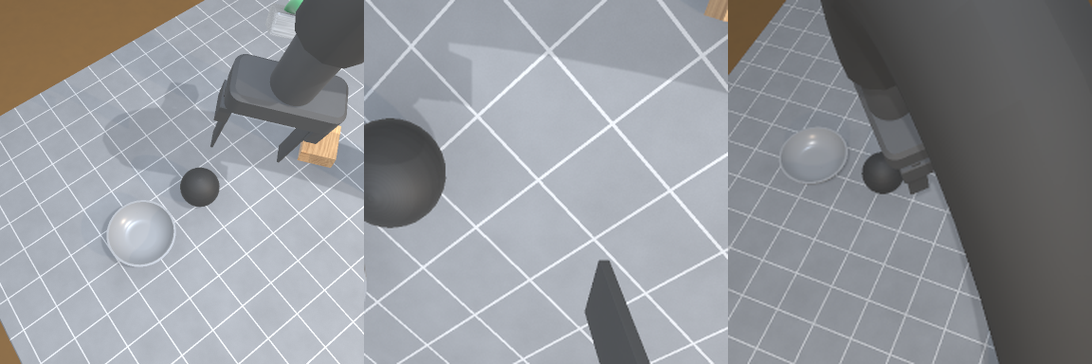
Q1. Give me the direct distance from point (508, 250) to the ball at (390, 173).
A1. around 10.6 cm

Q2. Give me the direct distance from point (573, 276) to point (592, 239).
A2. around 3.0 cm

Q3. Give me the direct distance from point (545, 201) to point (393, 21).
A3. around 13.1 cm

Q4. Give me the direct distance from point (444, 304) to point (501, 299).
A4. around 4.2 cm

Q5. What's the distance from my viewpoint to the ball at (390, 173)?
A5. around 19.6 cm

